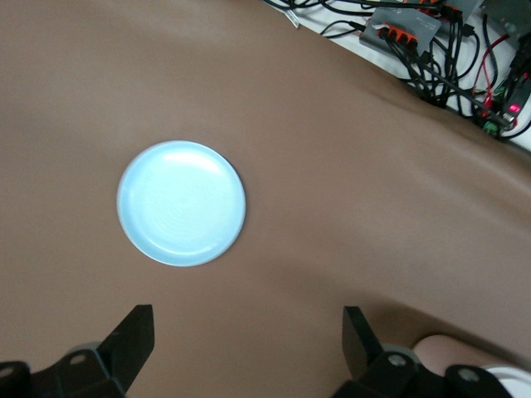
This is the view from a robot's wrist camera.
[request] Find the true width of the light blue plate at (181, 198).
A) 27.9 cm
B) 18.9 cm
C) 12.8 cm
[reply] B)
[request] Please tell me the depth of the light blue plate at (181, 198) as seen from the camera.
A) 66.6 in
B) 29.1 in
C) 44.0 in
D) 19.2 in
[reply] D)
